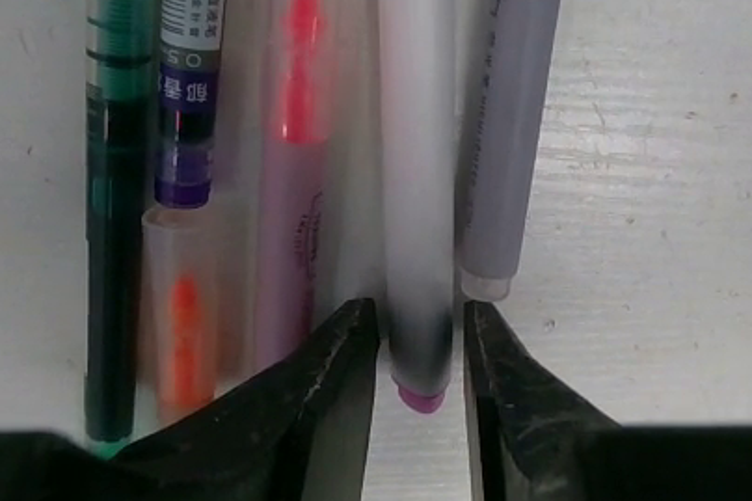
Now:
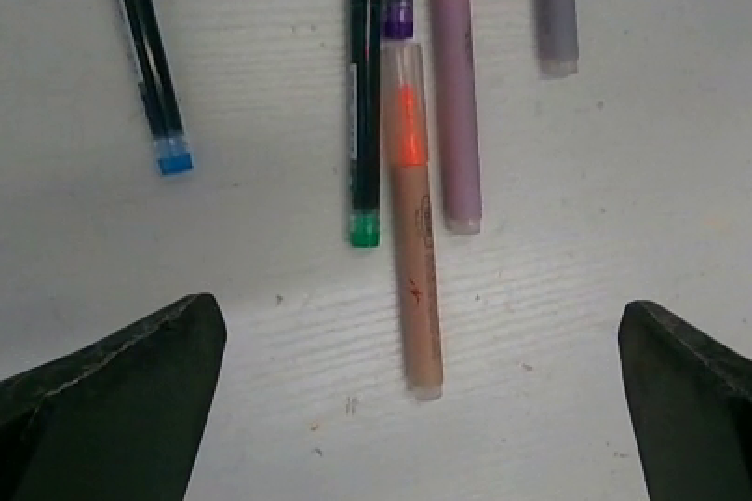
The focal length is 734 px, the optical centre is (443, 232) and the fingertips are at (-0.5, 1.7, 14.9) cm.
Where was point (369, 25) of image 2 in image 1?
[113, 184]
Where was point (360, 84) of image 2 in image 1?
[93, 277]
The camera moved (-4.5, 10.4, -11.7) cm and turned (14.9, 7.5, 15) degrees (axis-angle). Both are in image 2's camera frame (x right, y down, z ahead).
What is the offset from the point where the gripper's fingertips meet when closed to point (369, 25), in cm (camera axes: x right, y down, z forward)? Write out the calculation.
Match in image 1: (113, 184)
Lens distortion: small
With the camera's turn undone = (113, 184) rotated by (-14.9, -7.5, -15) degrees = (1, 490)
Parallax in y = 490 - 25 = 465 px
Pixels from centre = 490 - 232 = 258 px
Depth = (focal length * move down - pixels from centre * move ahead) / parallax = (734 * 10.4 - 258 * (-11.7)) / 465 = (7633.6 - (-3018.6)) / 465 = 10652.2 / 465 = 22.9 cm
Right of the camera = (x - centre x) * depth / focal length = (369 - 443) * 22.9 / 734 = -2.3 cm
Down from the camera = (y - centre y) * depth / focal length = (25 - 232) * 22.9 / 734 = -6.5 cm
From the fingertips = (right, down, depth) - fingertips = (-2.3, -6.5, 22.9) - (-0.5, 1.7, 14.9) = (-1.8, -8.2, 8.0) cm
Is that point where the fingertips would close? no
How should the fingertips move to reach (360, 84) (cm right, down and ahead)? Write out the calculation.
Match in image 1: (93, 277)
Lens distortion: small
With the camera's turn undone = (93, 277) rotated by (-14.9, -7.5, -15) degrees = (-9, 606)
Parallax in y = 606 - 84 = 522 px
Pixels from centre = 606 - 232 = 374 px
Depth = (focal length * move down - pixels from centre * move ahead) / parallax = (734 * 10.4 - 374 * (-11.7)) / 522 = (7633.6 - (-4375.8)) / 522 = 12009.4 / 522 = 23.0 cm
Right of the camera = (x - centre x) * depth / focal length = (360 - 443) * 23.0 / 734 = -2.6 cm
Down from the camera = (y - centre y) * depth / focal length = (84 - 232) * 23.0 / 734 = -4.6 cm
From the fingertips = (right, down, depth) - fingertips = (-2.6, -4.6, 23.0) - (-0.5, 1.7, 14.9) = (-2.1, -6.3, 8.1) cm
Is that point where the fingertips would close? no
